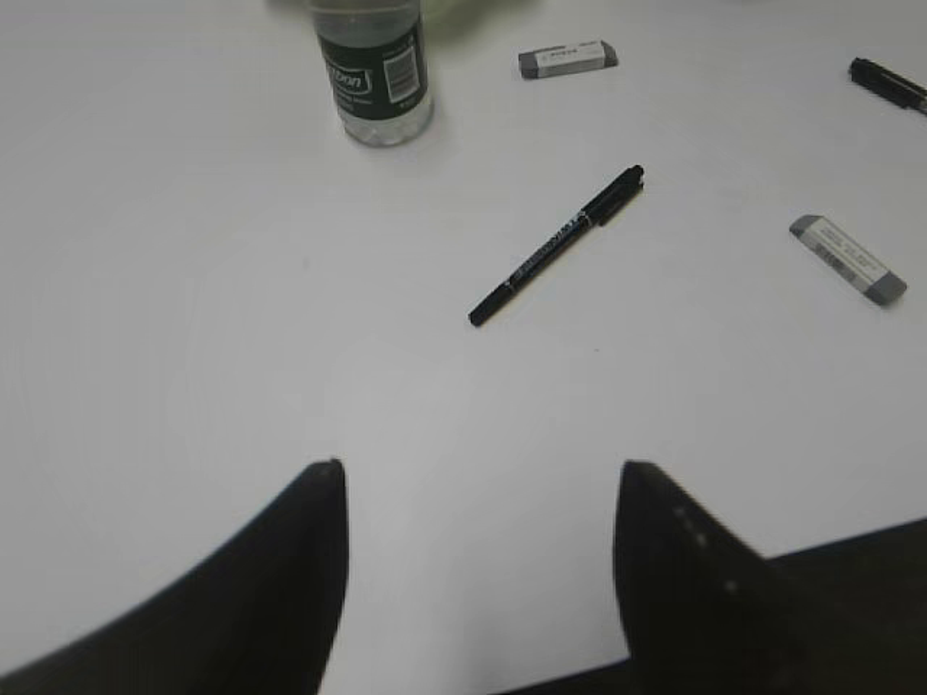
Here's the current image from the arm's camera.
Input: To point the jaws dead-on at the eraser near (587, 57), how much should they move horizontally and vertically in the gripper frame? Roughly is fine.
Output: Right by 7 cm, up by 7 cm.
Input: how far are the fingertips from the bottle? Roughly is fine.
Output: Approximately 31 cm.
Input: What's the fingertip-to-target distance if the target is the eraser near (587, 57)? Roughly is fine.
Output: Approximately 40 cm.
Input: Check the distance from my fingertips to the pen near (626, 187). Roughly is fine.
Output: Approximately 32 cm.
